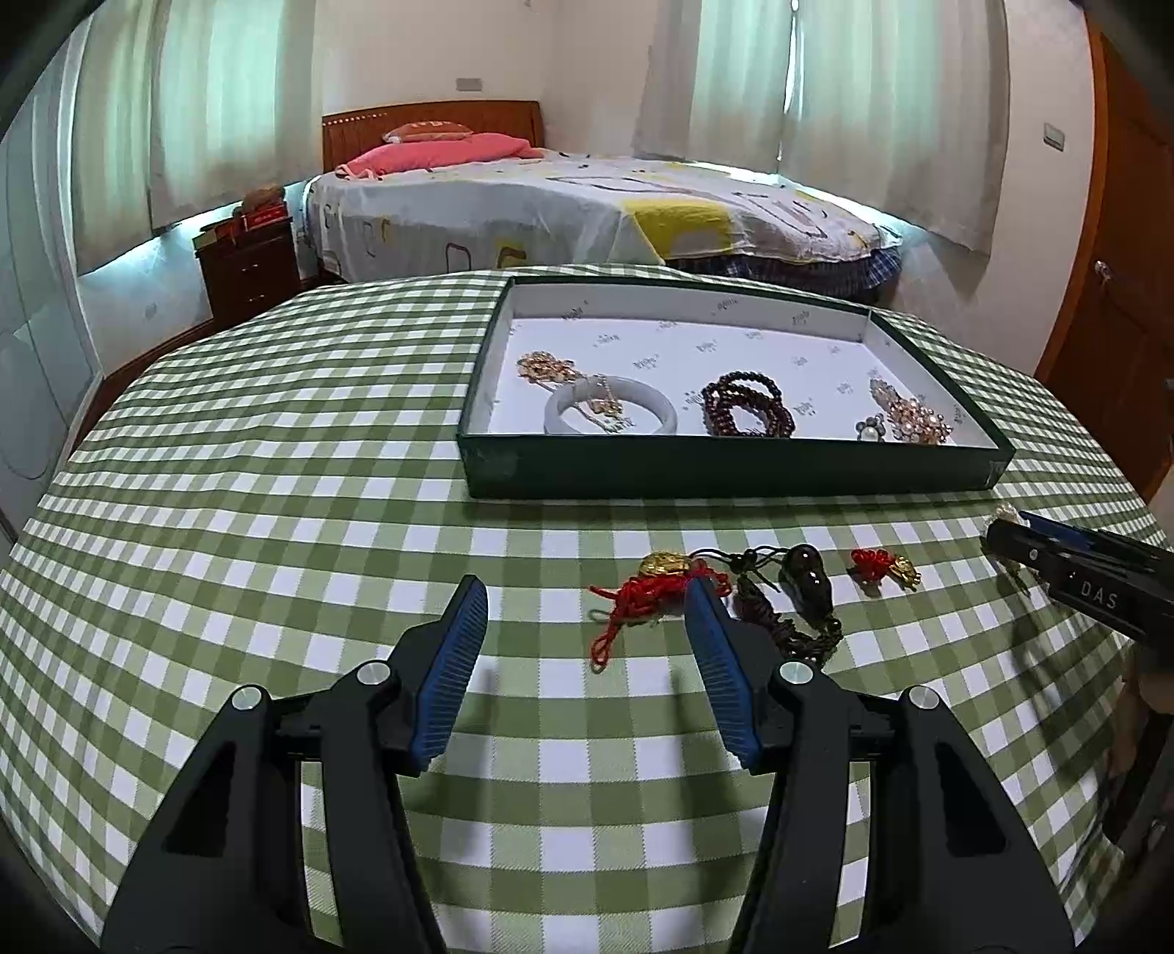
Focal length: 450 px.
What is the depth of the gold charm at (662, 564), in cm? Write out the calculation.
Real size ≈ 1.9 cm
Edge pixels: (640, 564), (690, 564)
Size in the image = 690 - 640 = 50 px
Distance = focal length × real size / size in the image = 450 × 1.9 / 50 = 17.1 cm
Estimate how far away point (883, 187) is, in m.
1.106
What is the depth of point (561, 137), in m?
2.208
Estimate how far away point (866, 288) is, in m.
1.195
